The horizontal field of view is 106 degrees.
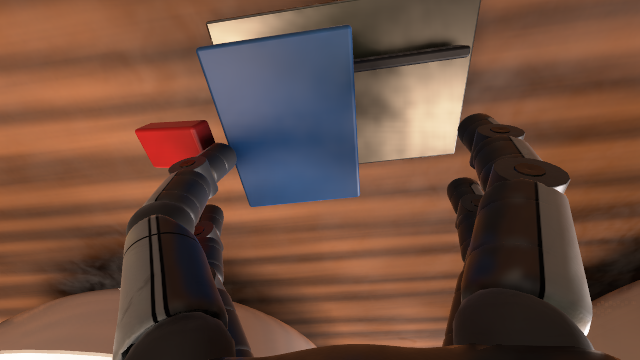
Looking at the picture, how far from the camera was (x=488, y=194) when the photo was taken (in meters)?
0.069

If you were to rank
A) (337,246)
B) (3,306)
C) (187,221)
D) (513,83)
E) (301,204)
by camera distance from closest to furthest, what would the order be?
(187,221), (513,83), (301,204), (337,246), (3,306)

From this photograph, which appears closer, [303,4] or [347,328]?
[303,4]

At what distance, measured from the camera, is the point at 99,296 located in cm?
23.8

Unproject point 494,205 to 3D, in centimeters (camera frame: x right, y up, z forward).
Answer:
(4.5, -0.7, 6.2)

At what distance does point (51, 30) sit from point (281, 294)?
34.0cm

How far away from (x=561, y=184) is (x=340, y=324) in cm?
37.9

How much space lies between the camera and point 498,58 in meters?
0.180

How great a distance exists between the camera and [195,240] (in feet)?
0.228

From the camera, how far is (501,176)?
70 mm

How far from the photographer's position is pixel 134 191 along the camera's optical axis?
0.807 ft

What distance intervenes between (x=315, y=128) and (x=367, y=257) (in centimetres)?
21.5

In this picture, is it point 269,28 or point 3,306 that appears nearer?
point 269,28

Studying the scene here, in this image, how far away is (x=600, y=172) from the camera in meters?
0.229

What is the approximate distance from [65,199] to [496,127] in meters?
0.373

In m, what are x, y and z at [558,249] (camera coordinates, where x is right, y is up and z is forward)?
(0.046, -0.014, 0.047)

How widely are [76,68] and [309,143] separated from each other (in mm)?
203

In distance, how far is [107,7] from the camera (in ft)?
0.546

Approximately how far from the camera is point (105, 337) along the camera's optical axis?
0.612ft

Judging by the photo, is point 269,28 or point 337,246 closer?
point 269,28

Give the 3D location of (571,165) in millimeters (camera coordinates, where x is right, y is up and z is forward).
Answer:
(235, 14, 226)

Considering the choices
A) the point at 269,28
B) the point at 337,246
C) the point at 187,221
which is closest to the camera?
the point at 187,221

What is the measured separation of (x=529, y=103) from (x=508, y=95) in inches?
0.81
